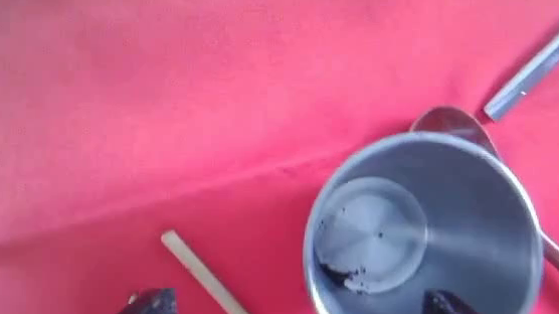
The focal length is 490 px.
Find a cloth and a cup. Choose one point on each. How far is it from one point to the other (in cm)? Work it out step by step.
Cloth: pixel (151, 104), depth: about 22.1 cm
Cup: pixel (421, 212), depth: about 23.8 cm
Difference across the image: about 13.4 cm
Depth difference = 23.8 - 22.1 = 1.7 cm
Straight-line distance = sqrt(difference across the image^2 + depth difference^2) = sqrt(13.4^2 + 1.7^2) = 13.5 cm
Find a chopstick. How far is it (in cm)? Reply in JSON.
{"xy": [171, 240], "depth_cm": 22.5}
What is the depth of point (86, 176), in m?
0.22
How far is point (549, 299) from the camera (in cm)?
24.3
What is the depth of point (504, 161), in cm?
24.2
